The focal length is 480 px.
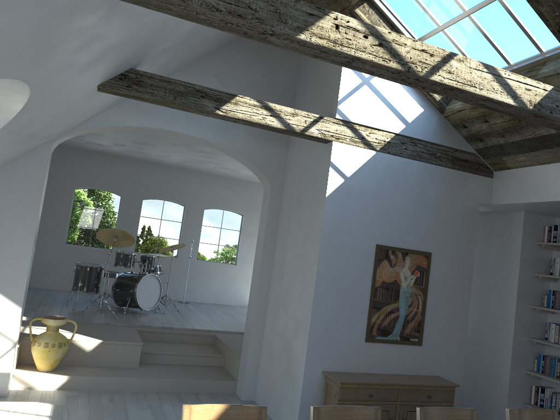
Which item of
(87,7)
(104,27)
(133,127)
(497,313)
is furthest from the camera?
(497,313)

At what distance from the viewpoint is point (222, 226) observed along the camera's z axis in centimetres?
1135

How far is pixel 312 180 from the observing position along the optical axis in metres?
5.43

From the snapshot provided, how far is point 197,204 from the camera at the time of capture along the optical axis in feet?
36.2

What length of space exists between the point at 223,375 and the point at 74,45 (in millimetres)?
4680

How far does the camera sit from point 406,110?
5.46 metres

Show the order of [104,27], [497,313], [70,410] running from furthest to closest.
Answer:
[497,313], [70,410], [104,27]

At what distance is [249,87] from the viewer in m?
6.13

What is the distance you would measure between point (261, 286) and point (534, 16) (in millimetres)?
4066

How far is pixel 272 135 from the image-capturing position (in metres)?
6.22

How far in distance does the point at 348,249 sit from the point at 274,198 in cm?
145

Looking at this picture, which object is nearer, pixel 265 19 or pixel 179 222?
pixel 265 19

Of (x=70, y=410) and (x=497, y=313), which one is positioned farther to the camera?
(x=497, y=313)

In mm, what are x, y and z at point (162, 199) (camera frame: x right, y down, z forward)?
(-2626, -238, 10808)

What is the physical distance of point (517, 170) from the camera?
5.58 meters

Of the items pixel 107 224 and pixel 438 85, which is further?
pixel 107 224

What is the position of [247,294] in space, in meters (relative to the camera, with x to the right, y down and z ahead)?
(-0.76, 1.99, 11.40)

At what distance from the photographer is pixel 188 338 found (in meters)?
7.36

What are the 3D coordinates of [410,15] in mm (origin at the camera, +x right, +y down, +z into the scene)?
(1380, -2054, 5108)

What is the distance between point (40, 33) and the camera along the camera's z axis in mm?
2611

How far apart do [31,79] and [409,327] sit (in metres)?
4.34

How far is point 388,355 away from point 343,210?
1.65 metres

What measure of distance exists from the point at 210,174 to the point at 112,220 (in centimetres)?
239
